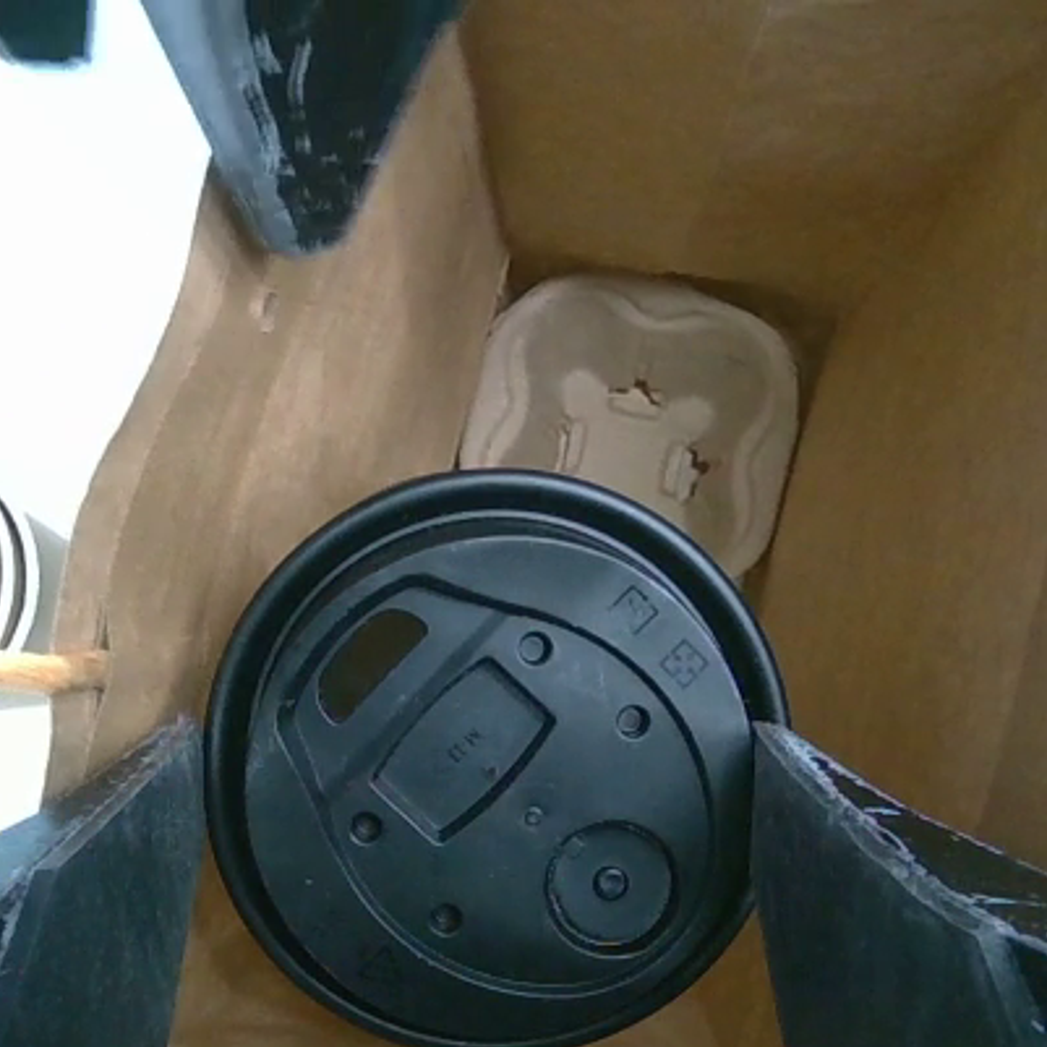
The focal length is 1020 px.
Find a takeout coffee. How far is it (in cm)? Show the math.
Position in the image: (484, 758)
Edge pixels: (211, 713), (749, 808)
Span in pixels = sqrt((749 - 211)^2 + (808 - 713)^2) = 546 px
Actual span ≈ 7.7 cm
Depth = focal length * actual span / span in pixels = 1020 * 7.7 / 546 = 14.4 cm
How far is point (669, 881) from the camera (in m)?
0.146
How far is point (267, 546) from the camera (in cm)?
17.1
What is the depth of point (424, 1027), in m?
0.147
